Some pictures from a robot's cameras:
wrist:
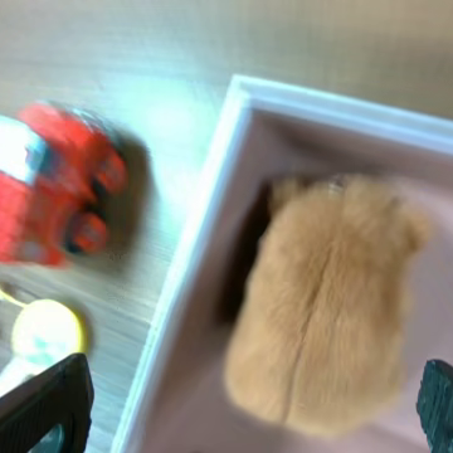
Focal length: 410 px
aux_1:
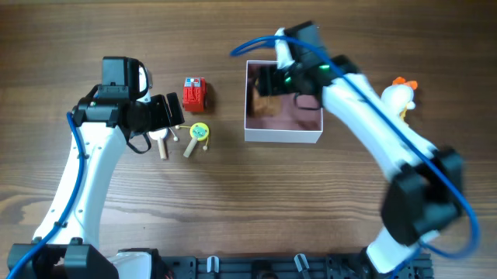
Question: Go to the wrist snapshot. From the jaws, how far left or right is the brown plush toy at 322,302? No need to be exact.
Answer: right: 2 cm

